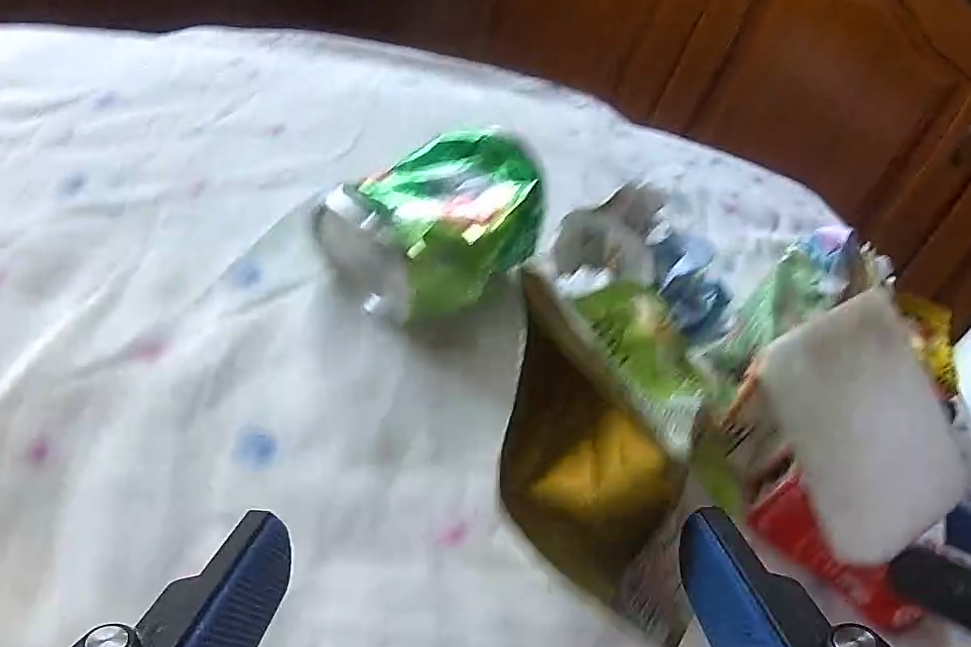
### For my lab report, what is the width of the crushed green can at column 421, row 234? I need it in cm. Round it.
My estimate is 8 cm.

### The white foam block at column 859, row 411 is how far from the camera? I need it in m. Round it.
Looks like 0.16 m.

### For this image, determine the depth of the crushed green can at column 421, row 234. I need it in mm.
I'd say 201 mm.

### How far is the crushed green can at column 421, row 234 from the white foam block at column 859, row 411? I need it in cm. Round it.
Just about 15 cm.

